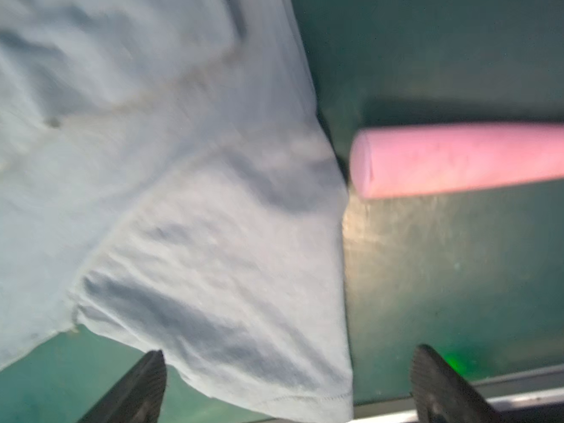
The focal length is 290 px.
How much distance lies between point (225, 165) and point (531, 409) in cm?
23.3

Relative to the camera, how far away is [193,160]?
14.9cm

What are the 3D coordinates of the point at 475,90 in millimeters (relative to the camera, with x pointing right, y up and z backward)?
(80, 47, -120)

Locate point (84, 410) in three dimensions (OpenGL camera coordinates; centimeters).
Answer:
(-18.2, -17.0, -26.1)

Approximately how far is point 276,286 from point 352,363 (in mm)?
74

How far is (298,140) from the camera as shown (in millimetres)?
137

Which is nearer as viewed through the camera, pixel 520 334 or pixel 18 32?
pixel 18 32

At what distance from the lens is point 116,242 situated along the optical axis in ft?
0.586

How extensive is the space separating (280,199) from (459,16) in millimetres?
102

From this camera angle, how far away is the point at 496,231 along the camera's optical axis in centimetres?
14.0

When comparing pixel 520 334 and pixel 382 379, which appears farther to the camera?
pixel 382 379

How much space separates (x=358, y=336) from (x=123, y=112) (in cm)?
17.9

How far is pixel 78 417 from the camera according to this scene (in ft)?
0.876

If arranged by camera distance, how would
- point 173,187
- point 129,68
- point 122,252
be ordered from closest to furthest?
point 129,68, point 173,187, point 122,252

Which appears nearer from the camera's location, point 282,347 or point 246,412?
point 282,347

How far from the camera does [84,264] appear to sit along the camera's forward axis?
18.9 cm

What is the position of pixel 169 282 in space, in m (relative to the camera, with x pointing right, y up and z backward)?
(-0.073, -0.043, -0.185)

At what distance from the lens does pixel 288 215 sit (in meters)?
0.152

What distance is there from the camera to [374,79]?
12.4 centimetres

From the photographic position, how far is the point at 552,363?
16.7 cm

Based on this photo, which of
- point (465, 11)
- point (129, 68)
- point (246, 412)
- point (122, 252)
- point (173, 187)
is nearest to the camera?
point (465, 11)

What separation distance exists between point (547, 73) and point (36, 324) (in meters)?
0.344

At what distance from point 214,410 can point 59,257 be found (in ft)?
0.524
